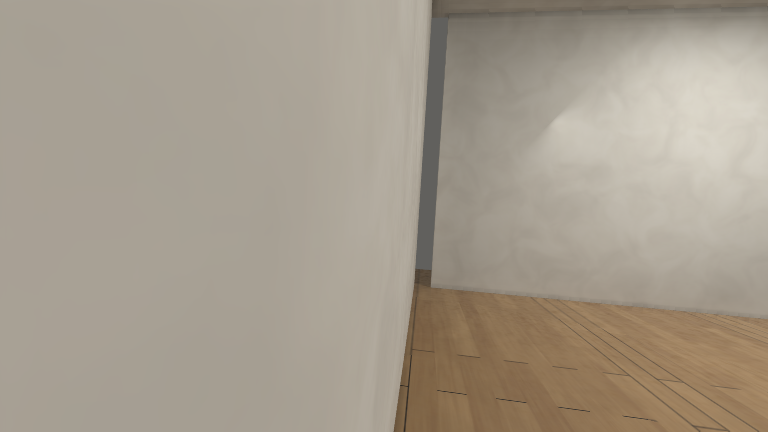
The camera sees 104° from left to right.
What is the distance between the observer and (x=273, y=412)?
13.4 cm

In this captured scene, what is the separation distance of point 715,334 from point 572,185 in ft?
5.187

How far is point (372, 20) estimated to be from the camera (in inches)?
11.29

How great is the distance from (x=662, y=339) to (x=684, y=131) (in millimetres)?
2086

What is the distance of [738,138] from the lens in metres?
2.907

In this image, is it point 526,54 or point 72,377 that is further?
point 526,54

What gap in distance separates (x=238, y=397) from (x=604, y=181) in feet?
12.306

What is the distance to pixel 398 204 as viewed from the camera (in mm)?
700

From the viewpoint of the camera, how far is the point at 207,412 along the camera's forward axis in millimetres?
91

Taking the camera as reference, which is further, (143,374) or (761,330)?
(761,330)

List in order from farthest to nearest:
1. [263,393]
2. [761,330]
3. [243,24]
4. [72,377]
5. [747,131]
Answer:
1. [747,131]
2. [761,330]
3. [263,393]
4. [243,24]
5. [72,377]

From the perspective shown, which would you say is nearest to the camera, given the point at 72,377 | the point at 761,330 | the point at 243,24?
the point at 72,377

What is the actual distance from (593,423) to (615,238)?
7.959ft

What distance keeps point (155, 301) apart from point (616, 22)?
13.984ft

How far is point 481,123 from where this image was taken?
10.549ft

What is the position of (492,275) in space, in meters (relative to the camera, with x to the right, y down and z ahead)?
(1.146, 0.628, 3.219)

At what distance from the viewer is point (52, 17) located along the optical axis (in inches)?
1.89

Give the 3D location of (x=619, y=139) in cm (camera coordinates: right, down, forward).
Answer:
(235.1, -76.4, 304.3)

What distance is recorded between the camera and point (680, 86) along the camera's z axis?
2966 millimetres

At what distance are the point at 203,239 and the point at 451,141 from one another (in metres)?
3.364

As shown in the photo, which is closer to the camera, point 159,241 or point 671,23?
point 159,241

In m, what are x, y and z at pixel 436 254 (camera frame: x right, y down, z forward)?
(0.567, 0.416, 3.293)

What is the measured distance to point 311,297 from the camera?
6.78 inches
